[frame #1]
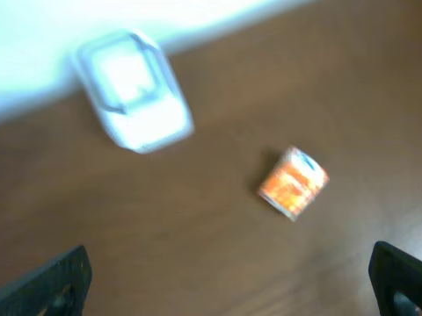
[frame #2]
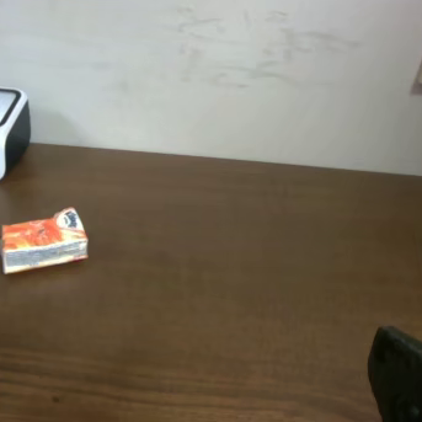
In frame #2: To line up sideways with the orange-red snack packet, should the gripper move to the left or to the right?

left

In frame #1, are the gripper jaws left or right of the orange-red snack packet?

left

